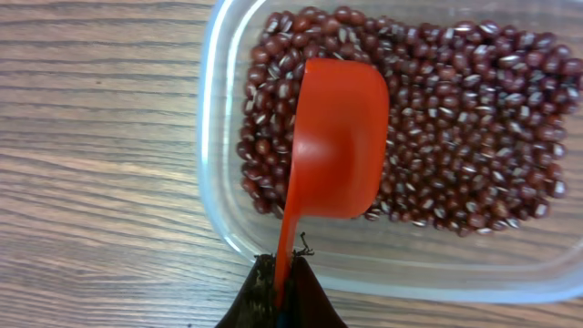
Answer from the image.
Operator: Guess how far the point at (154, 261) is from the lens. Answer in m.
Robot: 0.184 metres
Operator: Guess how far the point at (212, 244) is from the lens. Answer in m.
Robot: 0.182 metres
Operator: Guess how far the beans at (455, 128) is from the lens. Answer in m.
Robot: 0.141 metres
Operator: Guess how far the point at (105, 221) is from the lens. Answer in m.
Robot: 0.180 metres
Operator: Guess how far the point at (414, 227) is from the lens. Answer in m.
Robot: 0.178 metres
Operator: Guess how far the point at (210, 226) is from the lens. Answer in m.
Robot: 0.180 metres
